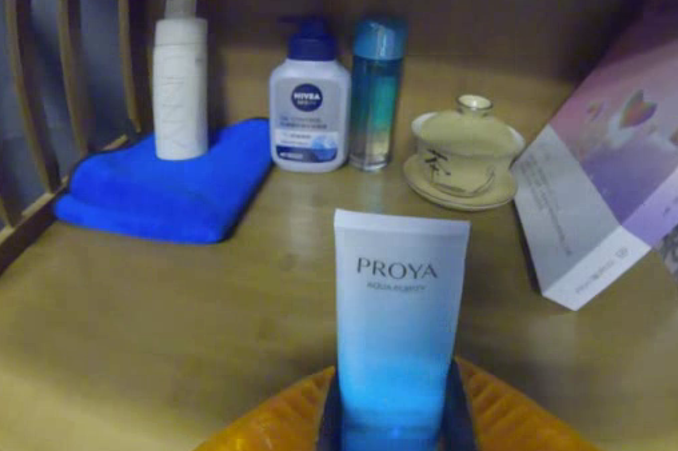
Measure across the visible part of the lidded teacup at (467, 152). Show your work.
Actual size ≈ 6.7 cm
Opposite edges: (415, 143), (513, 161)
Size in the image = √((513 − 415)² + (161 − 143)²) = 100 px
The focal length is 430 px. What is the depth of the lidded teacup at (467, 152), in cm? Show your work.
Depth = focal length × actual size ÷ size in the image = 430 × 6.7 ÷ 100 = 28.8 cm
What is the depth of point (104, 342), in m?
0.17
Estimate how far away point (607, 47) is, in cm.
30.6
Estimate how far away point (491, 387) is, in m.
0.12
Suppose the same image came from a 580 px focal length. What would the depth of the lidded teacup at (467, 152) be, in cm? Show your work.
Depth = focal length × actual size ÷ size in the image = 580 × 6.7 ÷ 100 = 38.9 cm
